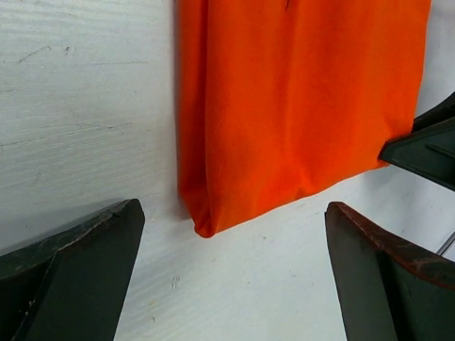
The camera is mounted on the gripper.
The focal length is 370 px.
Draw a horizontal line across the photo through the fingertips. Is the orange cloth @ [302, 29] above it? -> yes
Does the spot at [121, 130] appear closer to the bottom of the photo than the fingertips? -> no
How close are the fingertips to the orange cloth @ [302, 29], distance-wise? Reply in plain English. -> roughly 9.6 cm
